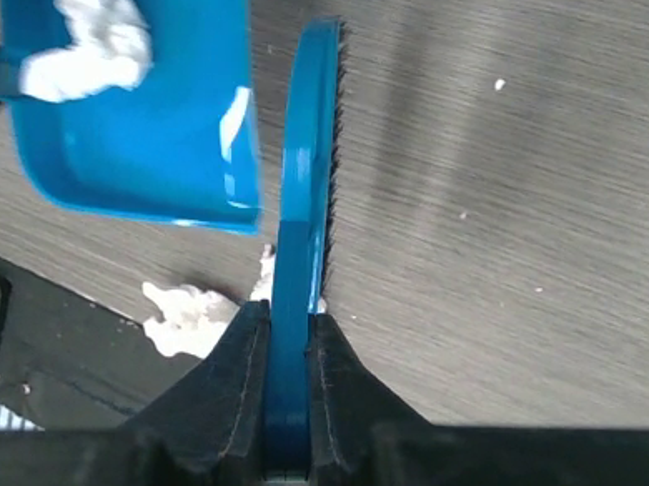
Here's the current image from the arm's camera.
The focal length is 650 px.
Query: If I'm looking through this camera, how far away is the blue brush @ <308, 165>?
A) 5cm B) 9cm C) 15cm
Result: C
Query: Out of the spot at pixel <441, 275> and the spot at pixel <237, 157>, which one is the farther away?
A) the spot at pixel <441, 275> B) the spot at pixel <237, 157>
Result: A
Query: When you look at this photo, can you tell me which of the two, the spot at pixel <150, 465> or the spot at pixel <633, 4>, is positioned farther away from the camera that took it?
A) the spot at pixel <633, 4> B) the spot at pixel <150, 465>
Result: A
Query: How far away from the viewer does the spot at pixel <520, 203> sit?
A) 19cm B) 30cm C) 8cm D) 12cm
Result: B
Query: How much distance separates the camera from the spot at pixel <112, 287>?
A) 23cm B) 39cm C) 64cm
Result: B
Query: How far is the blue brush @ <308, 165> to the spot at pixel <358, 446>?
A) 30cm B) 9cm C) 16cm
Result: B
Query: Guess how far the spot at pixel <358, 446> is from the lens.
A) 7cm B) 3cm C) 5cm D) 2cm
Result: A
